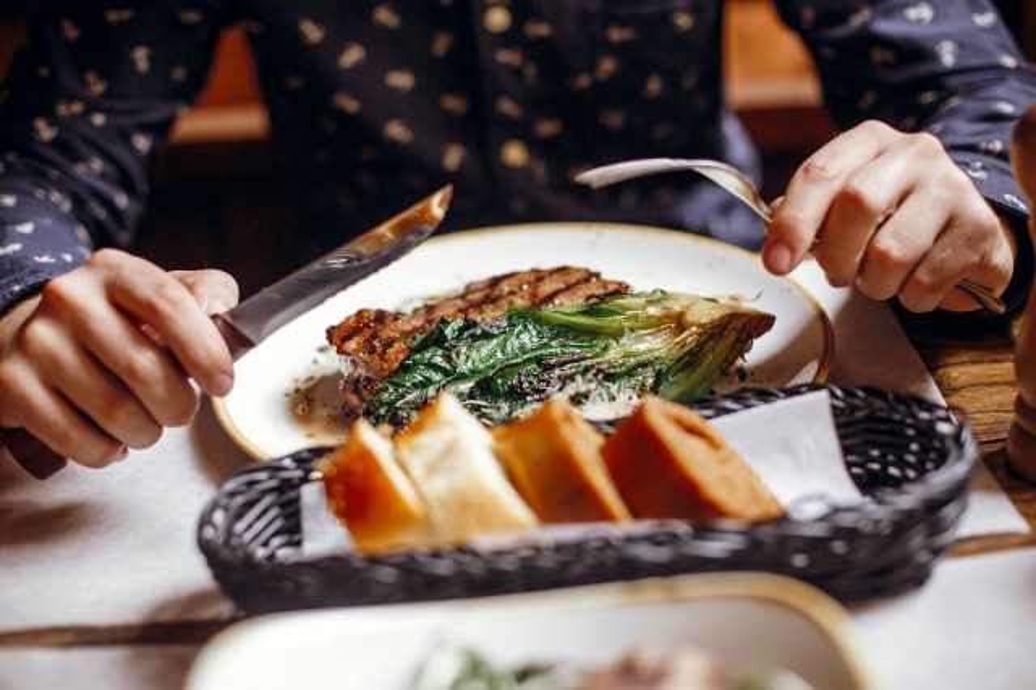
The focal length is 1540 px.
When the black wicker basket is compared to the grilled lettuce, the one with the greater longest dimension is the black wicker basket.
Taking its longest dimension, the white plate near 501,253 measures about 267 millimeters.
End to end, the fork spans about 192 millimeters.
